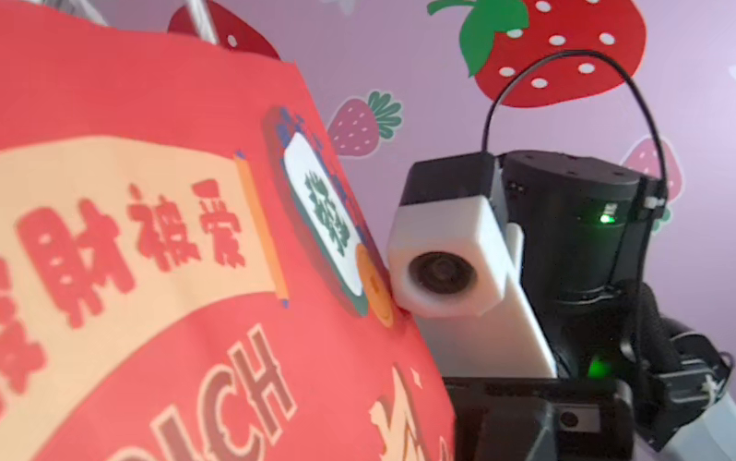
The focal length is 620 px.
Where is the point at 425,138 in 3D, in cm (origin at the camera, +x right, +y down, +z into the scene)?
(5.8, -9.5, 73.0)

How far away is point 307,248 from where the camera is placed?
12.4 cm

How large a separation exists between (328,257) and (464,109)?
608 millimetres

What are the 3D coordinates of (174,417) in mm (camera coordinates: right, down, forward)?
(-22, 20, 66)

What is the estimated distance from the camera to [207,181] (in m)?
0.09

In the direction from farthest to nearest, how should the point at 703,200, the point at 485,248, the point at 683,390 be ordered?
the point at 703,200 → the point at 683,390 → the point at 485,248

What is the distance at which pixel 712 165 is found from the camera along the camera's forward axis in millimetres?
687

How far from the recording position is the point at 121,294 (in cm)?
6.4

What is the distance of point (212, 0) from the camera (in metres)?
0.77

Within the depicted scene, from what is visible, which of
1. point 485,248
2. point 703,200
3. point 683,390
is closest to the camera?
point 485,248

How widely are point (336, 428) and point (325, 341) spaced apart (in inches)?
0.63

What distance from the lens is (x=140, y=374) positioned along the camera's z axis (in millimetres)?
63

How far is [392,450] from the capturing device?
0.13 metres

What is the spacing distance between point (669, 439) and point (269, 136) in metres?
0.34

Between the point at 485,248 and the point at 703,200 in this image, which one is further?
the point at 703,200

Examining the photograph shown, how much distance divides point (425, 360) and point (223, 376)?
119 mm

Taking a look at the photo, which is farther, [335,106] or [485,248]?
[335,106]

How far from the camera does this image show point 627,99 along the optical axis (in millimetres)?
695

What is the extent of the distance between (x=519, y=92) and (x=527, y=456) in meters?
0.57

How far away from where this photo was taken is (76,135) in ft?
0.22

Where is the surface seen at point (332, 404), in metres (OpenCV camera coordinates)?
(-0.007, 0.029, 0.110)

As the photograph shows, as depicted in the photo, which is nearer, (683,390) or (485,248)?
(485,248)
